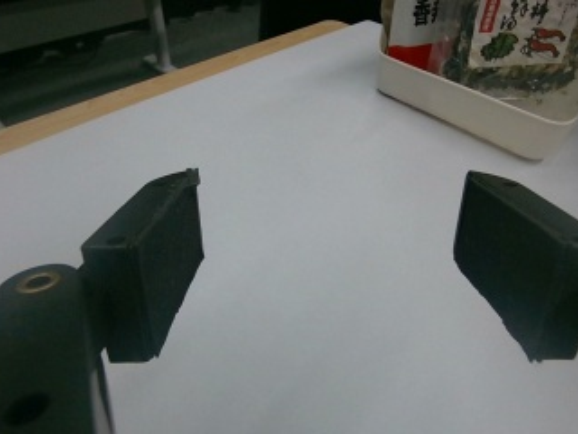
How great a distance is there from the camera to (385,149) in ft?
1.310

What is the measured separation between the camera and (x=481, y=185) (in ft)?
0.320

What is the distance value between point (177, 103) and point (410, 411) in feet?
1.229

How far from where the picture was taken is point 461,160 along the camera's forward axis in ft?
1.288

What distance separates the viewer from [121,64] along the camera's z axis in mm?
1936

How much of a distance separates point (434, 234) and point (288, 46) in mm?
432

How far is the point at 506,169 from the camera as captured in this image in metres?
0.387

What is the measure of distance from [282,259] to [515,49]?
32.8cm

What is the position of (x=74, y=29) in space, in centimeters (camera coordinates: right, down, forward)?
(-83.9, -73.5, 155.5)

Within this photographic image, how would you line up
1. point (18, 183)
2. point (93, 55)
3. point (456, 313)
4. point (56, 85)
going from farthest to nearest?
point (93, 55) → point (56, 85) → point (18, 183) → point (456, 313)

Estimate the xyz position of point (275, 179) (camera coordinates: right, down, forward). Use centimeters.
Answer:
(-1.2, -3.3, 35.5)

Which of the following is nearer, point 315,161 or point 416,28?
point 315,161

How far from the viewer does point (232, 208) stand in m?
0.325

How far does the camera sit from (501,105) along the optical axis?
37.8cm

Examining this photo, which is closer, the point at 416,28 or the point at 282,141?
the point at 282,141

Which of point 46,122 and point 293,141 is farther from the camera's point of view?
point 46,122

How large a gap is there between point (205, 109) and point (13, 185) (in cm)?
19.4

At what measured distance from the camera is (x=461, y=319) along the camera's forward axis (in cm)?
26.2

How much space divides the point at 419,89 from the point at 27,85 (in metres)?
1.878

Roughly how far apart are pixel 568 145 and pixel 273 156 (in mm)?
331

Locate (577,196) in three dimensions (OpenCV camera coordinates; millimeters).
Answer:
(277, -20, 362)

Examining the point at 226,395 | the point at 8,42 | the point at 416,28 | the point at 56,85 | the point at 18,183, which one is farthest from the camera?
the point at 56,85

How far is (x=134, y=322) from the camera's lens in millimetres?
77
